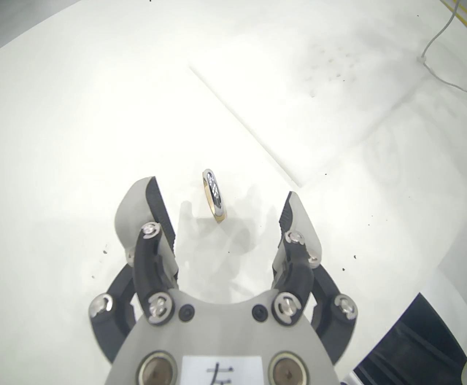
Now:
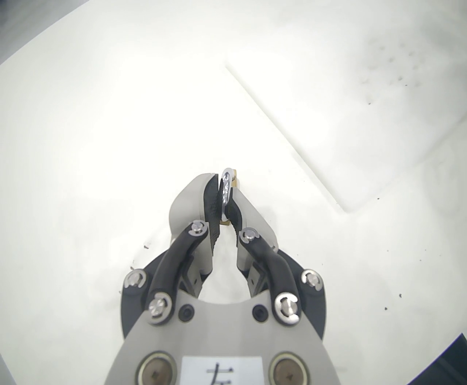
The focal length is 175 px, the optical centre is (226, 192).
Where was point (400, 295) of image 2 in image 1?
[354, 256]
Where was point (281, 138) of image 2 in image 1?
[240, 127]
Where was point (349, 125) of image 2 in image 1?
[297, 114]
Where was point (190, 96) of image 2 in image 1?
[158, 93]
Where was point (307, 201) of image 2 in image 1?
[265, 179]
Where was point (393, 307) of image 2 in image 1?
[350, 268]
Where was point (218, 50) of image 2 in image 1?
[183, 54]
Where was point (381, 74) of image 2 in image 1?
[322, 73]
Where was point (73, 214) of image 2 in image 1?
[44, 205]
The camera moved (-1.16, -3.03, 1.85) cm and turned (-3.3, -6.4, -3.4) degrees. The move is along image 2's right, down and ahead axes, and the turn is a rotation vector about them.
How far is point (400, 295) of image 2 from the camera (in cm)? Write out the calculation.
Same point in image 1: (354, 256)
Lens distortion: too large to triangulate
Depth: about 15.2 cm
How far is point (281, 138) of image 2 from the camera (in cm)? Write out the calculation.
Same point in image 1: (240, 127)
Lens distortion: small
With the camera's turn undone = (240, 127) rotated by (3.3, 6.4, 3.4) degrees = (265, 116)
Parallax in y = 116 - 138 = -22 px
Pixels from centre = 116 - 192 = -76 px
Depth = (focal length * move down - pixels from centre * move ahead) / parallax = (175 * (-3.03) - (-76) * 1.85) / (-22) = (-530.25 - (-140.6)) / (-22) = -389.65 / (-22) = 17.7 cm
